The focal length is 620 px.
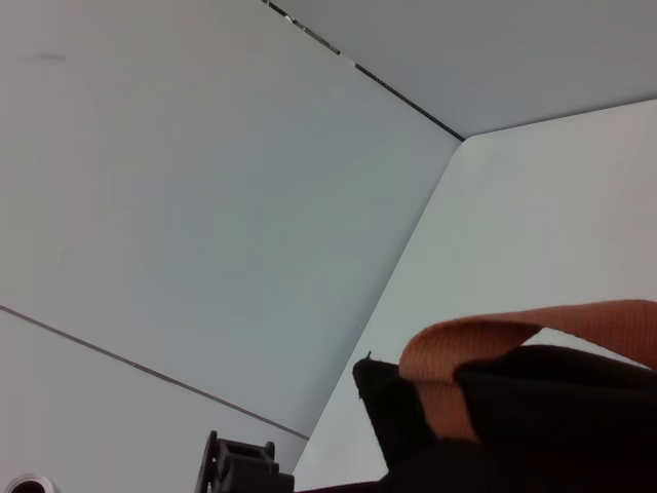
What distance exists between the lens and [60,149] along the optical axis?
607 mm

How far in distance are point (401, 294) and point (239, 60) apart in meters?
0.307

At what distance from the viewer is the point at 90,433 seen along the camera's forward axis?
2.086 ft

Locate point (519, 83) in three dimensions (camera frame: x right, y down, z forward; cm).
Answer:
(17.2, -15.4, 58.6)

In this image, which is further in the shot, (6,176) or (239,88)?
(239,88)

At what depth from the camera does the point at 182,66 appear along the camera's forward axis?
641mm

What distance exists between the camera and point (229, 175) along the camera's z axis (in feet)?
2.186

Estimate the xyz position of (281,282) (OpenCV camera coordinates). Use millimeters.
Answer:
(-60, 39, 696)

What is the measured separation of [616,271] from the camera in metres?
0.442

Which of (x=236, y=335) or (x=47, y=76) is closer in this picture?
(x=47, y=76)

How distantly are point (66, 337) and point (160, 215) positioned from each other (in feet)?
0.497

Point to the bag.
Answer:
[554, 412]

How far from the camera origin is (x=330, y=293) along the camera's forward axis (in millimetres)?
718

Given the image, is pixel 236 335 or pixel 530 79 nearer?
pixel 530 79

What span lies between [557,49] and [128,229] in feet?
1.425

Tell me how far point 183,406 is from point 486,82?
457mm

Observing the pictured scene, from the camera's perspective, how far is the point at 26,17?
1.930ft

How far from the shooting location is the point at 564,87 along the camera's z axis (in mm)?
557
